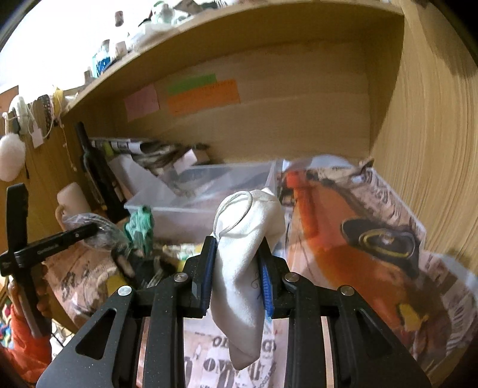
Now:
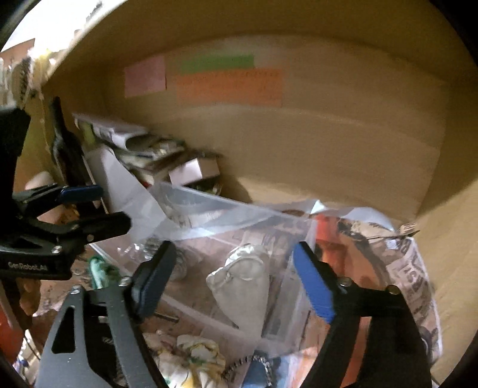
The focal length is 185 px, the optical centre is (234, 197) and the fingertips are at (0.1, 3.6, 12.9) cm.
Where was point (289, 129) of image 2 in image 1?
[249, 115]
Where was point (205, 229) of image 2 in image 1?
[206, 195]
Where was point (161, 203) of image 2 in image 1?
[171, 187]
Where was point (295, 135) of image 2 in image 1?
[254, 118]
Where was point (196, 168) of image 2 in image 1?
[192, 156]
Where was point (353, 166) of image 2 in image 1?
[301, 127]
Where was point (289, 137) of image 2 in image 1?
[251, 120]
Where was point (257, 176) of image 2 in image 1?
[236, 154]
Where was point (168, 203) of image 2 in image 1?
[176, 186]
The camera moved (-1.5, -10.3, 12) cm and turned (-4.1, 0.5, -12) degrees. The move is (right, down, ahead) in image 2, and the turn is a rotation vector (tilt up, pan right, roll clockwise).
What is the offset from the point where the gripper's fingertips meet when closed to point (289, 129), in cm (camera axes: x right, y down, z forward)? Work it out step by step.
Same point in image 1: (249, 115)
Lens distortion: too large to triangulate
Depth: about 28.0 cm
Right of the camera: about 9.2 cm
Down from the camera: about -11.3 cm
From the fingertips = (right, down, depth) - fingertips = (9.2, -11.3, 28.0) - (0.1, 3.6, 12.9) = (9.1, -14.9, 15.1) cm
Is that point where the fingertips would close? no
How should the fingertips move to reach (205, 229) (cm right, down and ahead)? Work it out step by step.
Same point in image 1: (206, 195)
Lens distortion: small
With the camera's turn undone = (206, 195) rotated by (4.1, -0.5, 12) degrees = (207, 176)
Shift in y = 176 - 229 = -53 px
Pixels from centre = 176 - 197 = -21 px
Depth = (focal length * move down - pixels from centre * move ahead) / shift = (185 * (-10.3) - (-21) * 12) / (-53) = (-1905.5 - (-252)) / (-53) = -1653.5 / (-53) = 31.2 cm
Right of the camera = (x - centre x) * depth / focal length = (205 - 234) * 31.2 / 185 = -4.9 cm
Down from the camera = (y - centre y) * depth / focal length = (229 - 197) * 31.2 / 185 = 5.4 cm
From the fingertips = (right, down, depth) - fingertips = (-4.9, 5.4, 31.2) - (0.1, 3.6, 12.9) = (-5.0, 1.8, 18.3) cm
Is that point where the fingertips would close? no
